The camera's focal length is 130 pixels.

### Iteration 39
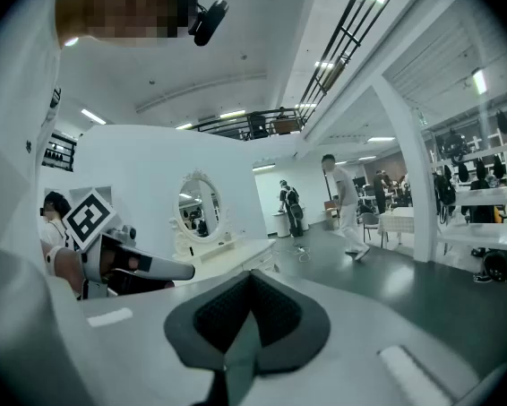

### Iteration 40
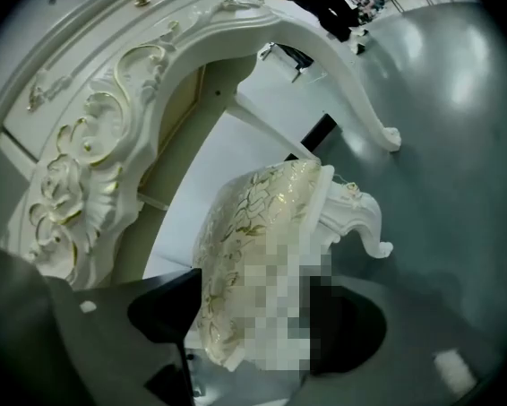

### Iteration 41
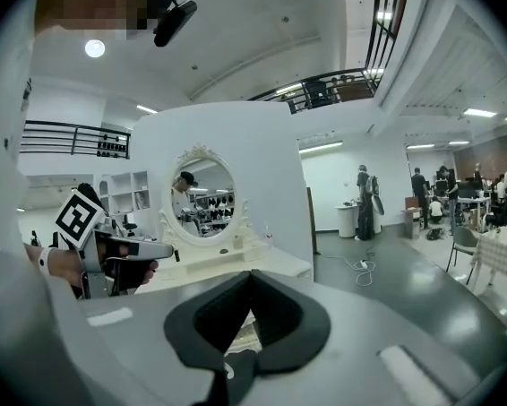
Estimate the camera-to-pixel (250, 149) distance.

About 103 cm.

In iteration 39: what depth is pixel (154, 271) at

Looks like 13 cm.

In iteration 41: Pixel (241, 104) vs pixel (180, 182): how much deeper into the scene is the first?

By about 14 cm.

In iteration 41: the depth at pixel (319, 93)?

Maybe 236 cm.

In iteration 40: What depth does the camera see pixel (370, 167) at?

That's 44 cm.

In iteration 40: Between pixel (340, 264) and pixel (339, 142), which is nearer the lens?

Pixel (340, 264), it seems.

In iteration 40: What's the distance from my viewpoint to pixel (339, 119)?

69 cm.

